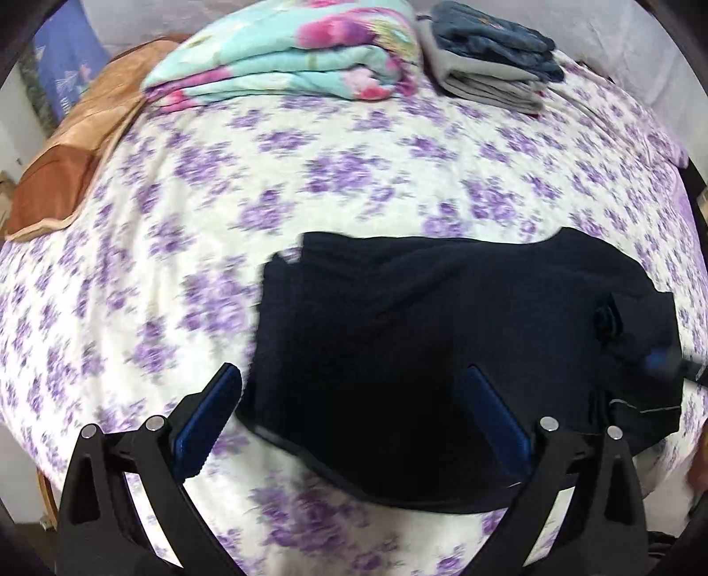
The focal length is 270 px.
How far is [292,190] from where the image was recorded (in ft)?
0.75

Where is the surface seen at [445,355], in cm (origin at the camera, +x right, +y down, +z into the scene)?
(6.0, 4.2, 16.3)

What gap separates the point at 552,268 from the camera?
0.20 meters

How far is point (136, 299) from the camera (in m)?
0.18

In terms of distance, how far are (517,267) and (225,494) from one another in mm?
276

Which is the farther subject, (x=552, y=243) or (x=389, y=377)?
(x=552, y=243)

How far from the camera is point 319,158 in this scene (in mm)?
243

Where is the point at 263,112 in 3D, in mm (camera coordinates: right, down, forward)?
(-111, -224, 274)

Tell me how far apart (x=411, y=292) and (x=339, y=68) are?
30.2cm

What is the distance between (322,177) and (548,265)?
0.22 meters

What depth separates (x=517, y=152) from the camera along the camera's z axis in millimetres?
282

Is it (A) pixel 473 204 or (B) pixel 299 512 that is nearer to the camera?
(B) pixel 299 512

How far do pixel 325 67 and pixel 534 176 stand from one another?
0.30 m

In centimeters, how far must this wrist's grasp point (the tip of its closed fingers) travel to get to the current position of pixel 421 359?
5.4

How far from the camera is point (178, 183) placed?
0.22 metres

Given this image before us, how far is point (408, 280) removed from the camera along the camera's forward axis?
0.18 m

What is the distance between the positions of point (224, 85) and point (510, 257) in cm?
42.0

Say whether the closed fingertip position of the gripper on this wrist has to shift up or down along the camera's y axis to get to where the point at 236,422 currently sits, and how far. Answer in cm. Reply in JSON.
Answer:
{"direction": "down", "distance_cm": 5.1}

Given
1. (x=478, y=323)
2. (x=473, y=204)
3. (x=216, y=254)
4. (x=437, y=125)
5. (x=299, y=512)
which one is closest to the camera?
(x=299, y=512)

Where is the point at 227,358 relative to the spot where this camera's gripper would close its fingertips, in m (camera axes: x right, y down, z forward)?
(-0.086, 0.012, 0.039)

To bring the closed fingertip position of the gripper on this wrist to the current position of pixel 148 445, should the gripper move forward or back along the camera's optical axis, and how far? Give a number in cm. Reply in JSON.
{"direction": "back", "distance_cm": 7.9}

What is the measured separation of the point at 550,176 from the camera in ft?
0.88

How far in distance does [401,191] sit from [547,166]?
0.820 ft

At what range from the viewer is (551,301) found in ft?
0.60

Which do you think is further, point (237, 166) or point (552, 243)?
point (237, 166)

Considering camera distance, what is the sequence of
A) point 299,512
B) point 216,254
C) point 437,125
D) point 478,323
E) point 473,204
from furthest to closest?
point 437,125 > point 473,204 > point 216,254 > point 478,323 > point 299,512

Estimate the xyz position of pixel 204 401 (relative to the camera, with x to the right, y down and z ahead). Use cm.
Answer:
(-5.1, 3.8, 7.8)
